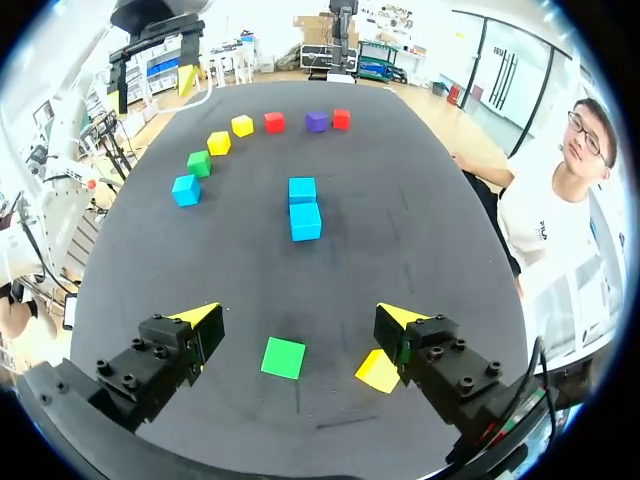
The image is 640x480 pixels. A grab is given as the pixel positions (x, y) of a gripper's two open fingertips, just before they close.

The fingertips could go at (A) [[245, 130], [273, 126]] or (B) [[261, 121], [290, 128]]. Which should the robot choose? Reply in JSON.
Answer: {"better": "B", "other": "finger_hits_object"}

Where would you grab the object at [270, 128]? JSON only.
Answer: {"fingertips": [[260, 128], [288, 123]]}

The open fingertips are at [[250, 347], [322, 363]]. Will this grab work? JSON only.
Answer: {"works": true}

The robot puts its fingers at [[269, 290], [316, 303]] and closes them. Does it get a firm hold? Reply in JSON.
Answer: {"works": false, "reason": "misses"}

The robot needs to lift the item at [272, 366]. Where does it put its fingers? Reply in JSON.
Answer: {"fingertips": [[257, 350], [314, 364]]}

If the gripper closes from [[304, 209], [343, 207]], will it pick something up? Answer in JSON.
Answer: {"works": false, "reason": "finger_hits_object"}

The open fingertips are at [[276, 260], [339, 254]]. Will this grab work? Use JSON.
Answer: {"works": false, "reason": "misses"}

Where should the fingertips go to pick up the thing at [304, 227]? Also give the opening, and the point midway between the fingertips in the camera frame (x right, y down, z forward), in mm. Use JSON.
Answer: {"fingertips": [[281, 227], [327, 224]], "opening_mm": 52, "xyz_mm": [-2, -7, 237]}

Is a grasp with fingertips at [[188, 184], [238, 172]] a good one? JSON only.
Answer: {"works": false, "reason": "finger_hits_object"}

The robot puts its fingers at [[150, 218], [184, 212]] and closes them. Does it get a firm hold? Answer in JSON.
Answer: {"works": false, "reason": "misses"}

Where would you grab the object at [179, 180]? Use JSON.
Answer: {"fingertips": [[166, 199], [215, 186]]}

